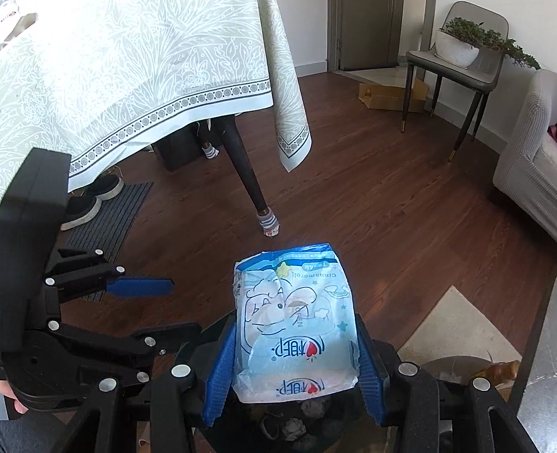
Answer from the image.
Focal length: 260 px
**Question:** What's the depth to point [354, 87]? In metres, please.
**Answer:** Around 1.63 m

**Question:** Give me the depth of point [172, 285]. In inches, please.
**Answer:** Around 8 in

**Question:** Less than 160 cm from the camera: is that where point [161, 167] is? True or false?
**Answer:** True

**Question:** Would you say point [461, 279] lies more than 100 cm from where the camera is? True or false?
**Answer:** False

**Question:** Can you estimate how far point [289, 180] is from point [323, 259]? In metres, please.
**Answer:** Around 0.84 m

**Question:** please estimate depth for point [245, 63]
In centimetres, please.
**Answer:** Around 34 cm

